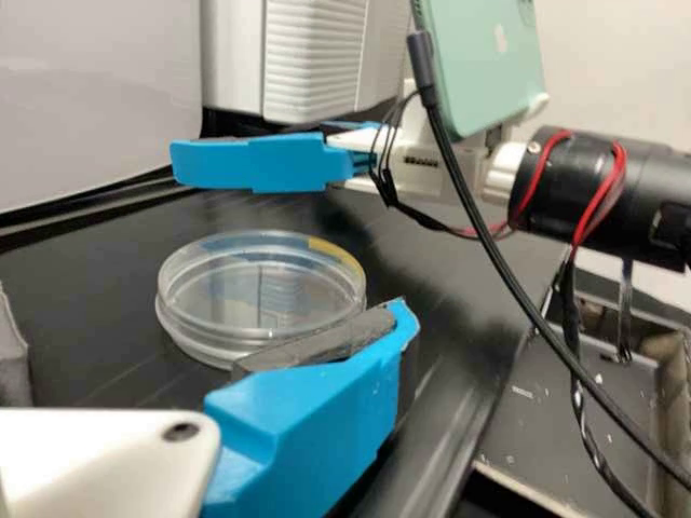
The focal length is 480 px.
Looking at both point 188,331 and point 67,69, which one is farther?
point 67,69

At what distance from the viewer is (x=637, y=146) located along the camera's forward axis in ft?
0.764

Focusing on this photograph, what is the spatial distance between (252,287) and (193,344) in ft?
0.170

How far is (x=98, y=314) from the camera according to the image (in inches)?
8.94

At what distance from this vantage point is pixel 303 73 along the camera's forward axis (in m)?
0.483

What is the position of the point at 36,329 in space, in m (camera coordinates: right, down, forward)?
(-0.133, 0.032, 0.212)

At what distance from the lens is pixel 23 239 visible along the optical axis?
287 mm

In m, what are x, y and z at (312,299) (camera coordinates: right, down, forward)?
(-0.015, 0.022, 0.244)

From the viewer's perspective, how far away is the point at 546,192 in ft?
0.795

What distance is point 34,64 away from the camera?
0.961 feet

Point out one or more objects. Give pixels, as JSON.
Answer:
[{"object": "clear round dish", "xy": [259, 292]}]

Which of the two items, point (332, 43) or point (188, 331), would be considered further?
point (332, 43)

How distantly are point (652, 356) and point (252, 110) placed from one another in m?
0.485

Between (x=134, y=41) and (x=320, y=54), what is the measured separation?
194 mm

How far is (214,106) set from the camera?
517mm

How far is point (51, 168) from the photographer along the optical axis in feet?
1.061

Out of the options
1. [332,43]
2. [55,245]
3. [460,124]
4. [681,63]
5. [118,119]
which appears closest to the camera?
[460,124]

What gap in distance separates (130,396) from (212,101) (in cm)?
39.9
